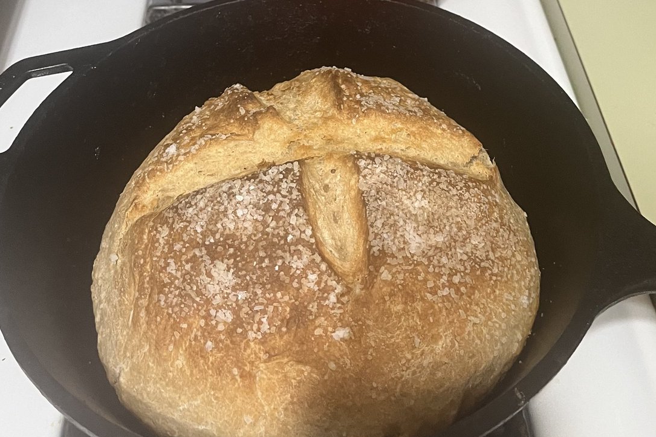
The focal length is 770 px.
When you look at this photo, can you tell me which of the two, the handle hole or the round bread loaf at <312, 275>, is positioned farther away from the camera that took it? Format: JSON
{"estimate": "handle hole"}
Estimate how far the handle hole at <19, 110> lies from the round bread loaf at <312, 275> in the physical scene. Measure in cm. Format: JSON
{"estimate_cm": 23.6}
